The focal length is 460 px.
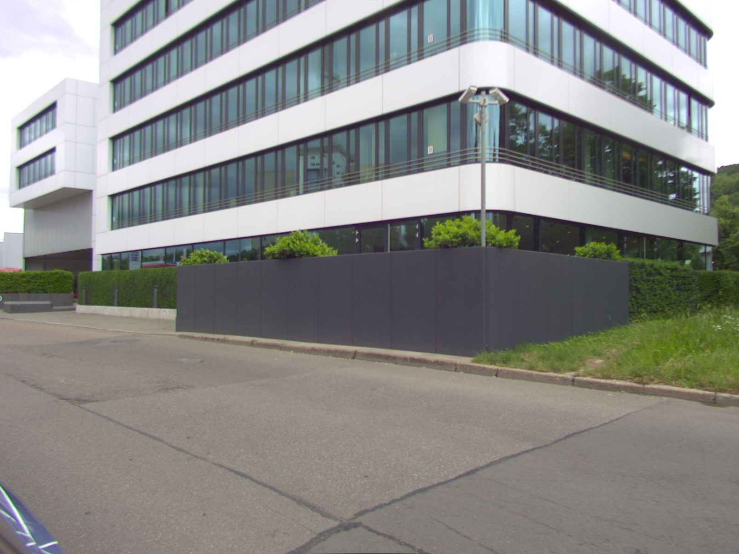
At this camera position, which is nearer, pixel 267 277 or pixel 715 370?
pixel 715 370

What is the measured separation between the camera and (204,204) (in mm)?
22702

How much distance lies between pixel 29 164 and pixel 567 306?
150 ft

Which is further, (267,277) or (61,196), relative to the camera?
(61,196)

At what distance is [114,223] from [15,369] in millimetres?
23586

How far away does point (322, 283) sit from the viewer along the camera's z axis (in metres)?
10.0

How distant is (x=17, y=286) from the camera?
3222 centimetres

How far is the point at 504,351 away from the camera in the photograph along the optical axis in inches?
305

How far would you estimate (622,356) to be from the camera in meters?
7.95

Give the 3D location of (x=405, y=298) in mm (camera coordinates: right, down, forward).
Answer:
(677, 395, 8656)

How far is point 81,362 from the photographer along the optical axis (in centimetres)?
885

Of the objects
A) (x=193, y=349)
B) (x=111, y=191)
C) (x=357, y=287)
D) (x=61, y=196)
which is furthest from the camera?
(x=61, y=196)

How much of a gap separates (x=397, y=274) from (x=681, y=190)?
1084 inches

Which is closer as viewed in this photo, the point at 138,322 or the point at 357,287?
the point at 357,287

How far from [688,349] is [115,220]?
30872mm

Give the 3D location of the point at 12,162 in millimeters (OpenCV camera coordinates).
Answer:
(-32145, -10034, 41939)

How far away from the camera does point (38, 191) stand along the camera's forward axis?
37149 mm

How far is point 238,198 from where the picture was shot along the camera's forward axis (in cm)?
2108

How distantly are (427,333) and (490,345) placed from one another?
1.18 meters

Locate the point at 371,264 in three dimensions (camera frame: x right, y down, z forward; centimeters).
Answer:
(5, -23, 920)

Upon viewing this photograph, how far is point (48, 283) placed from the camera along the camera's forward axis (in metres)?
33.2

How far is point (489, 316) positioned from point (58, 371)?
24.8 ft

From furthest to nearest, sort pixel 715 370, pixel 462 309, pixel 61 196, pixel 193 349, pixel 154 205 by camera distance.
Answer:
pixel 61 196, pixel 154 205, pixel 193 349, pixel 462 309, pixel 715 370
